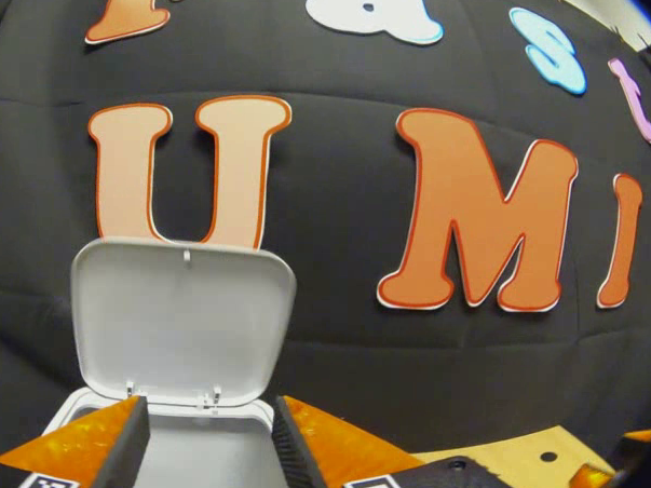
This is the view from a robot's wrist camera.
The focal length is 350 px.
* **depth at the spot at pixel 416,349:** 53.7 centimeters
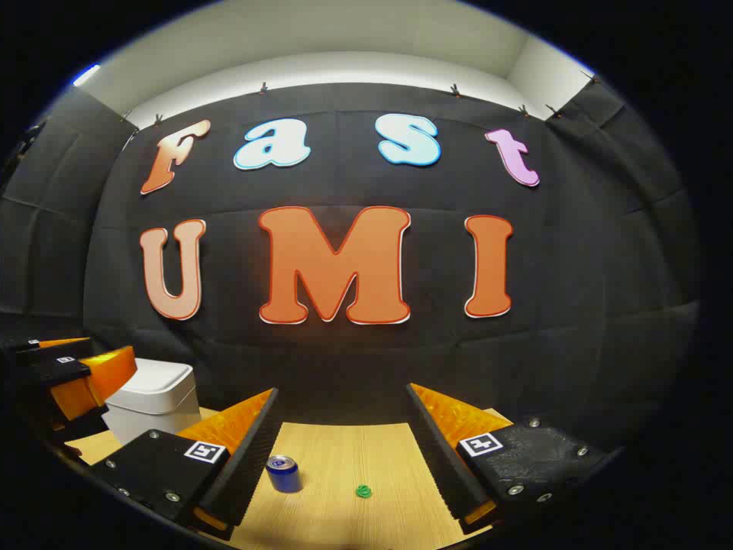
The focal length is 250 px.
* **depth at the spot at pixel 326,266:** 59.1 centimeters
